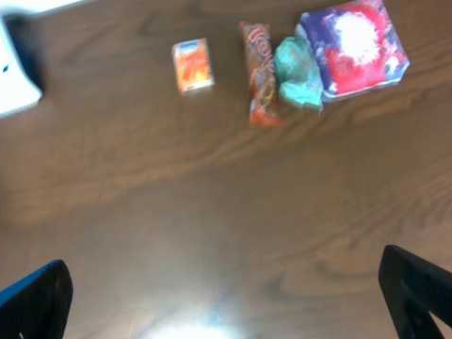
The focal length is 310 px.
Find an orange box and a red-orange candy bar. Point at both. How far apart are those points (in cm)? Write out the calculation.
Orange box: at (188, 51), depth: about 47.8 cm
Red-orange candy bar: at (255, 31), depth: about 47.9 cm
Offset in the image plane: about 11.0 cm
Depth offset = 47.9 - 47.8 = 0.1 cm
Total distance = sqrt(offset in the image plane^2 + depth offset^2) = sqrt(11.0^2 + 0.1^2) = 11.0 cm
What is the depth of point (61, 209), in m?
0.466
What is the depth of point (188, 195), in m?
0.462
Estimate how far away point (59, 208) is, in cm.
46.7
